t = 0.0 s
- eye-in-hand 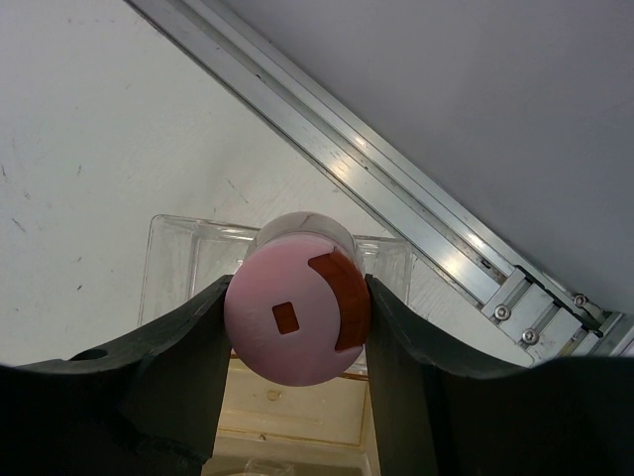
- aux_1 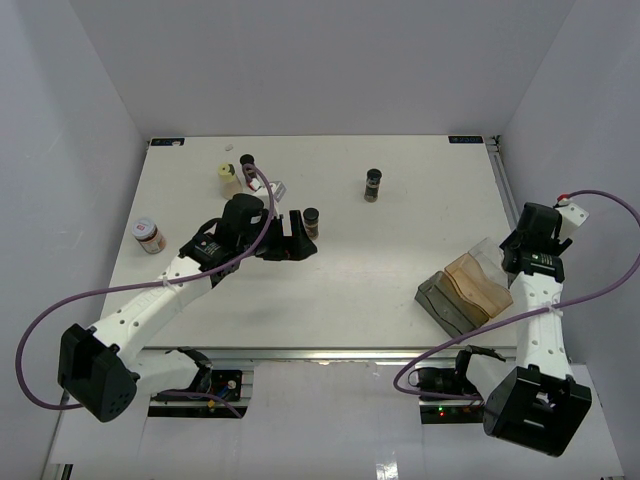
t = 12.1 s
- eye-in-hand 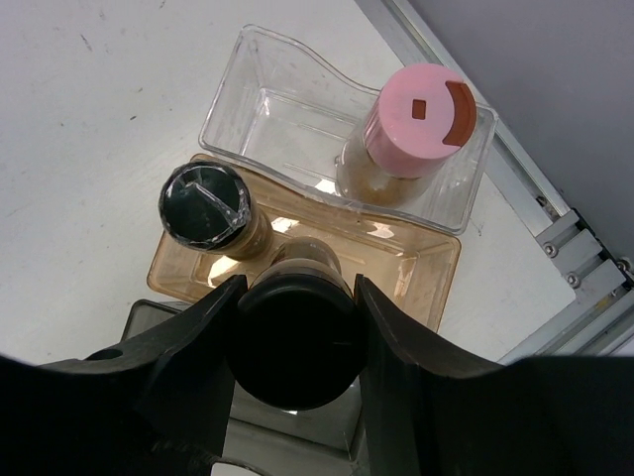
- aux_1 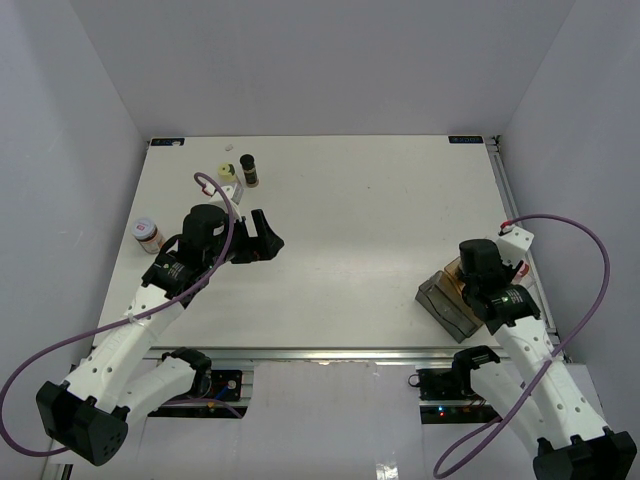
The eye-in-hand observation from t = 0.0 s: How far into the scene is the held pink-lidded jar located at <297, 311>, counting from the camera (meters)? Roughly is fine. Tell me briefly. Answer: 0.12 metres or so.
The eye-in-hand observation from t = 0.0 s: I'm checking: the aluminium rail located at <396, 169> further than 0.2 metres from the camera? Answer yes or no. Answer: Yes.
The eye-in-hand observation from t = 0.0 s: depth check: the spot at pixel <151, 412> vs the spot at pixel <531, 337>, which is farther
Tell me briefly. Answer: The spot at pixel <531, 337> sits farther back.
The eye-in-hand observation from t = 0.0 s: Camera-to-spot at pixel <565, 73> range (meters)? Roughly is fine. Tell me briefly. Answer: I'd estimate 0.17 metres.
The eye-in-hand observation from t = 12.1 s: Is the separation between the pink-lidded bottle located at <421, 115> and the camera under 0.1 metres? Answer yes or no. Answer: No.
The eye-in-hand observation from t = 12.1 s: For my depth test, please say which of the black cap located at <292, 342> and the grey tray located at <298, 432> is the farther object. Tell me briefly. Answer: I think the grey tray.
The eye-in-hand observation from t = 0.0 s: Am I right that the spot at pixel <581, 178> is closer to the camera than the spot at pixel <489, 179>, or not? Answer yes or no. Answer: Yes.
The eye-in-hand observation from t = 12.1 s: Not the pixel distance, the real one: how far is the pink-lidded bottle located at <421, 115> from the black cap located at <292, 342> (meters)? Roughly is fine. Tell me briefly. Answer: It comes to 0.12 metres.
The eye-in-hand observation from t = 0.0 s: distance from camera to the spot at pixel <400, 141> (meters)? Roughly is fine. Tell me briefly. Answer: Somewhere near 0.31 metres.
